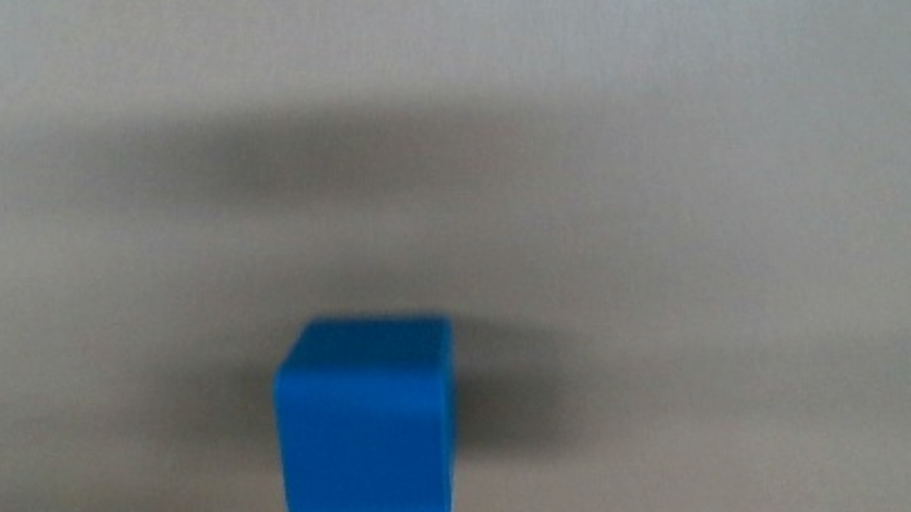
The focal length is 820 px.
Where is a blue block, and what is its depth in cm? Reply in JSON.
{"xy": [362, 395], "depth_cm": 22.8}
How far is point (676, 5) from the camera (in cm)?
23.7
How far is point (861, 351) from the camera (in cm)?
26.0
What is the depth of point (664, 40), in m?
0.240
